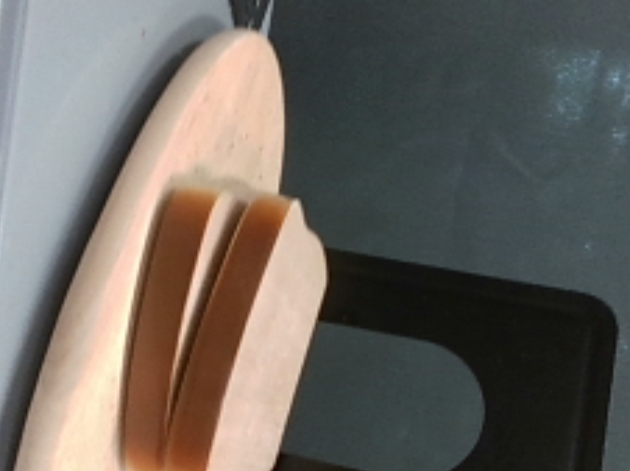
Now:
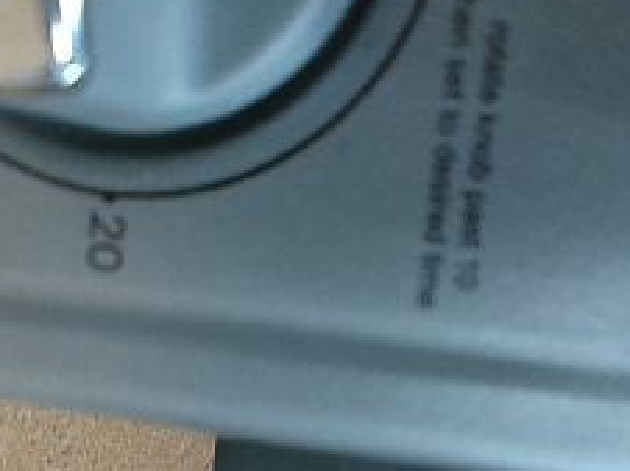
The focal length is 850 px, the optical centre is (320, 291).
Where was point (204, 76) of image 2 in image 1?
out of view
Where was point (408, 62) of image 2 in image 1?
out of view
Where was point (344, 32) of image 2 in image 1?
out of view
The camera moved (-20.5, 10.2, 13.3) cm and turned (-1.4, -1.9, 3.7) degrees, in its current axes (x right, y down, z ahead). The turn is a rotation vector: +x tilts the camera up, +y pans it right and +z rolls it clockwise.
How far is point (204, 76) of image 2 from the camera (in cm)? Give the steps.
Same point in image 1: out of view, so can't triangulate
Depth ≈ 6.2 cm
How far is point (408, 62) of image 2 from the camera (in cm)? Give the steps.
Same point in image 1: out of view, so can't triangulate
Depth ≈ 6.2 cm
